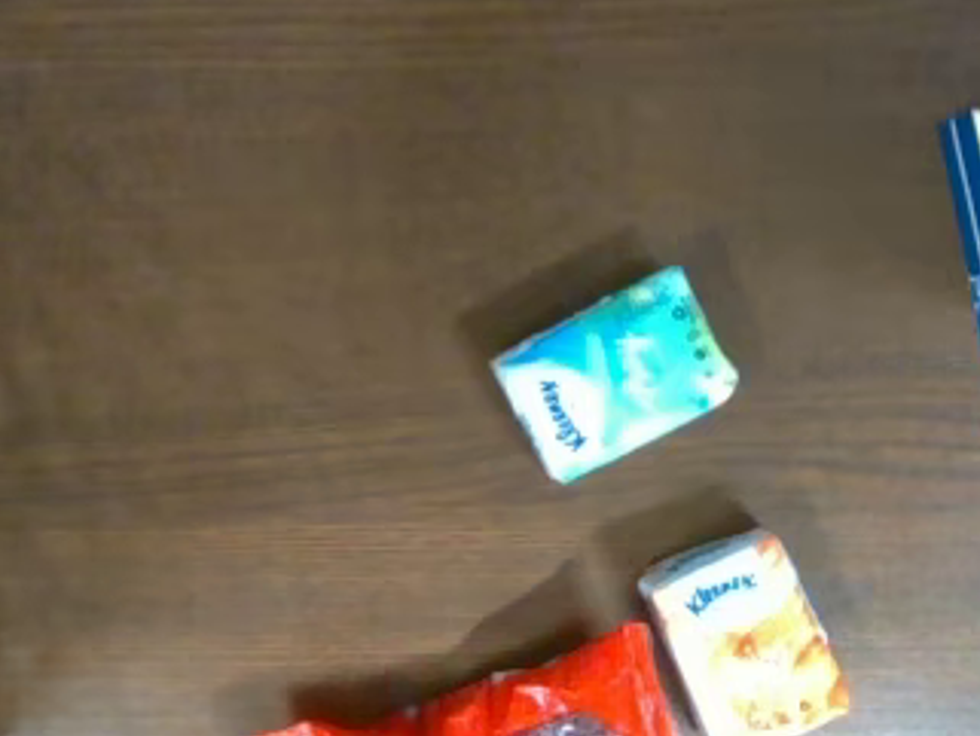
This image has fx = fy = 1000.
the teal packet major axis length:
0.075 m
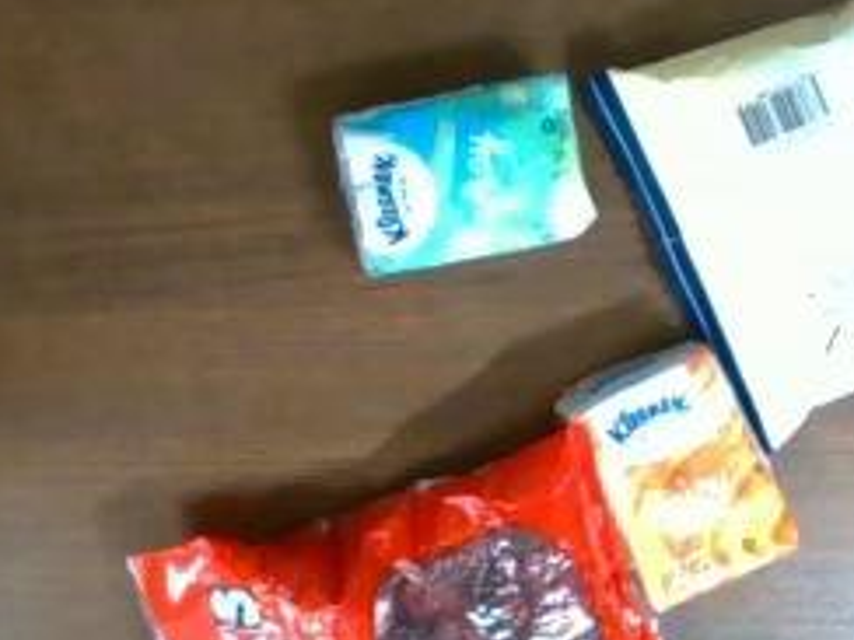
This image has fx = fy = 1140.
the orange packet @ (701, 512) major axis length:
0.078 m
